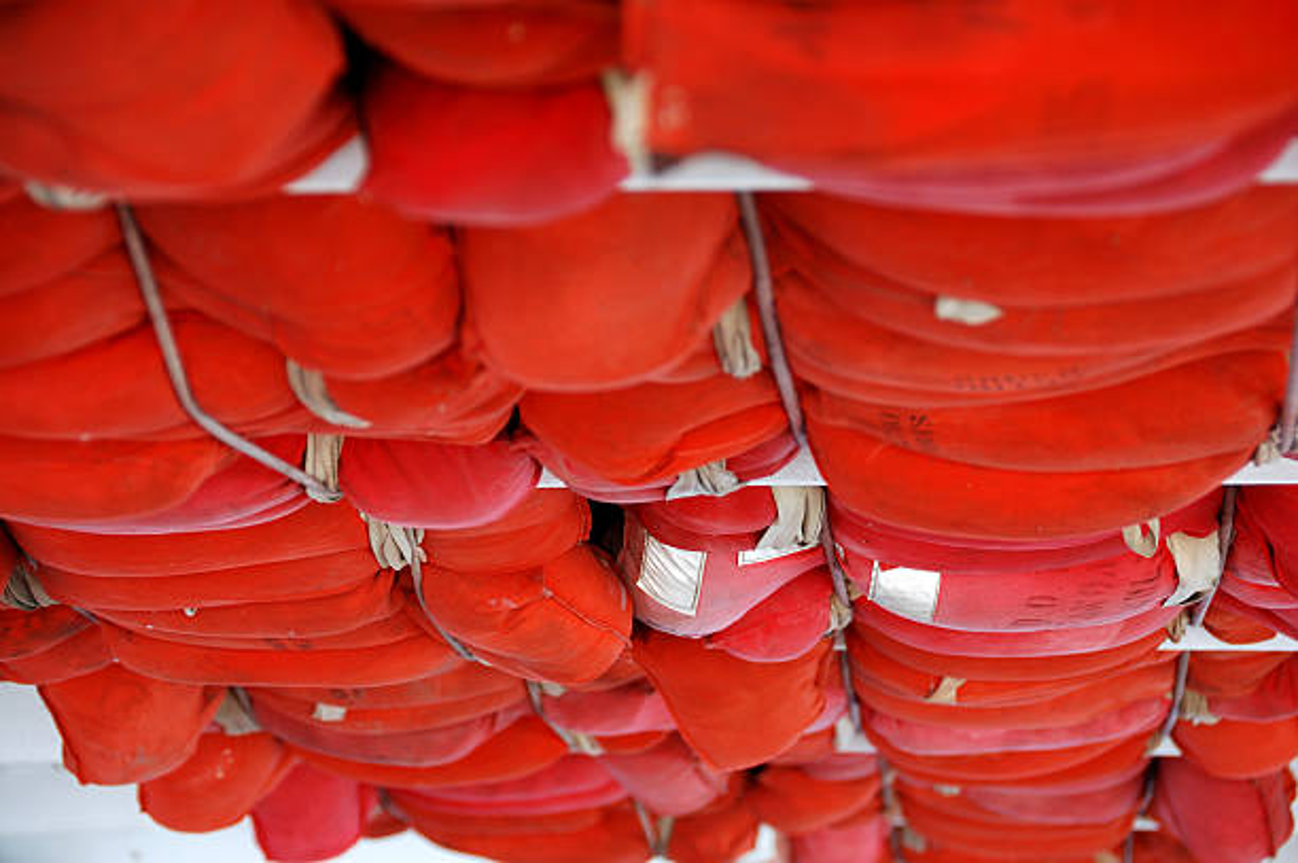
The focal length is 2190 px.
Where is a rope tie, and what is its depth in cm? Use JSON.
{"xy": [183, 376], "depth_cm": 196.9}
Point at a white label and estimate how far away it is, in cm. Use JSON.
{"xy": [671, 575], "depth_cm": 243.3}
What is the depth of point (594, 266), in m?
1.83
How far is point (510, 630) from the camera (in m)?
2.40
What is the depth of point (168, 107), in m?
1.65
